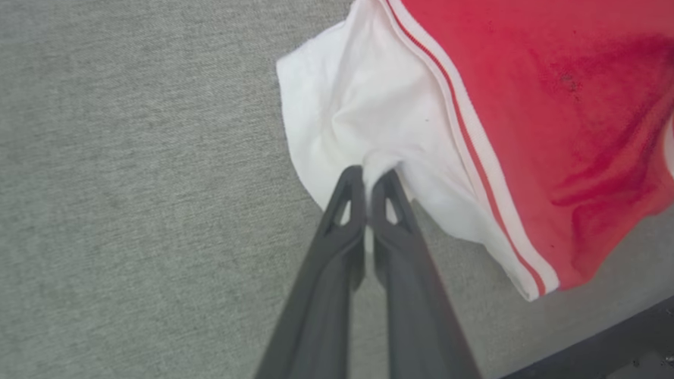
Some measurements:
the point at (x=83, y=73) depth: 16.3 cm
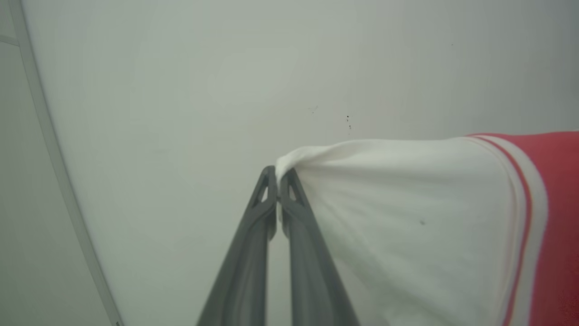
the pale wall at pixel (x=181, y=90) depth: 57.4 cm
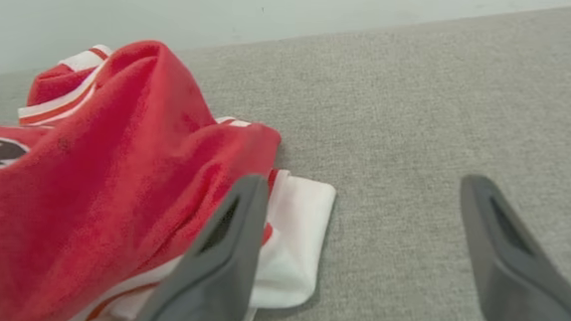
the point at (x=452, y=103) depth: 25.7 cm
